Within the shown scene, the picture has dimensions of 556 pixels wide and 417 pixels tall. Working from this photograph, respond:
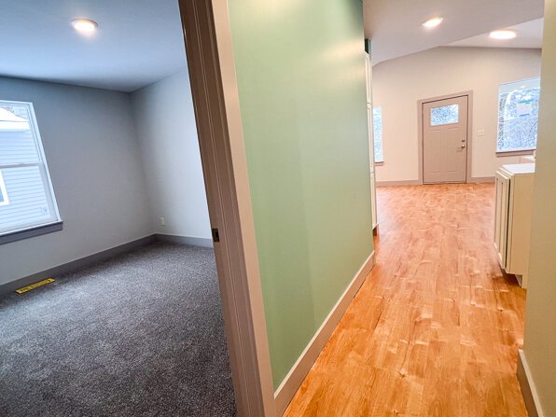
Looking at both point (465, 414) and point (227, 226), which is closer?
point (227, 226)

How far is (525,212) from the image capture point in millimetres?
2135

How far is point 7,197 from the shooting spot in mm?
2987

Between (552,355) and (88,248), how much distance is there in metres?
4.41

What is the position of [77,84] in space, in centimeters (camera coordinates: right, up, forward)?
(-261, 161, 347)

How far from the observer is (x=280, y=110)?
1.31 metres

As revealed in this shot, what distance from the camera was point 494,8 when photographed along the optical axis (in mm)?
3102

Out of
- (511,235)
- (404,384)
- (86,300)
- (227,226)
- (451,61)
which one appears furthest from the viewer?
(451,61)

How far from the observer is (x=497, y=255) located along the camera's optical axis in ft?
9.32

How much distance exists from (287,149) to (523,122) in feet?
22.9

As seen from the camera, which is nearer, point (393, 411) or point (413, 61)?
point (393, 411)

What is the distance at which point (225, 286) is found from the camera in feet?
3.56

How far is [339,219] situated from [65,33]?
8.68 ft

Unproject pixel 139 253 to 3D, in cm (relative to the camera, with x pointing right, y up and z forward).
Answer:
(-208, -67, 407)

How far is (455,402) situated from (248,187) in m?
1.32

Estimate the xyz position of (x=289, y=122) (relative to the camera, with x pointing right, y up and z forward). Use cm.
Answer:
(5, 42, 139)

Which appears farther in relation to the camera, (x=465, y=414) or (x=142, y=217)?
(x=142, y=217)

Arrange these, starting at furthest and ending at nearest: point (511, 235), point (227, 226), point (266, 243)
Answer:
point (511, 235)
point (266, 243)
point (227, 226)

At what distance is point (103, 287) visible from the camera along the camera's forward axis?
2911 millimetres

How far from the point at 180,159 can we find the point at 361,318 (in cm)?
314

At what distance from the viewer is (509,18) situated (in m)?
3.41

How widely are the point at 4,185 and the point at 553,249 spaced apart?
4.47 metres

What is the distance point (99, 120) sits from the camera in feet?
12.4
